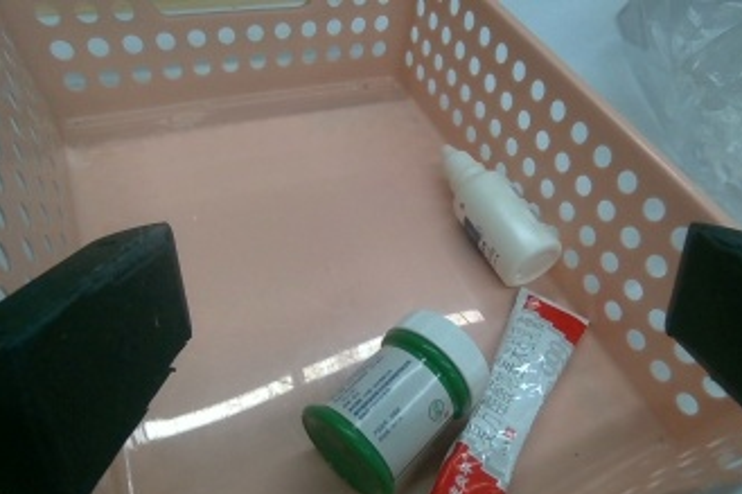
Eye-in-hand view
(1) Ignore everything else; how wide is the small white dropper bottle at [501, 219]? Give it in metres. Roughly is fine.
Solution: 0.03 m wide.
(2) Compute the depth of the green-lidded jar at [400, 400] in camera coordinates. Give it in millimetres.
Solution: Maybe 155 mm.
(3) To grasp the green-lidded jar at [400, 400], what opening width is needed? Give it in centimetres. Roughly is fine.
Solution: 3 cm wide.
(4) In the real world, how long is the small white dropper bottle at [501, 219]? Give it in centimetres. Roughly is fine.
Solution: Estimated 8 cm.
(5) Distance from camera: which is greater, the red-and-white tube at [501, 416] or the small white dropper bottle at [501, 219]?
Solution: The small white dropper bottle is further away.
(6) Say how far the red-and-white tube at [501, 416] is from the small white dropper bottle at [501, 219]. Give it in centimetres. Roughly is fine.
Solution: 9 cm or so.
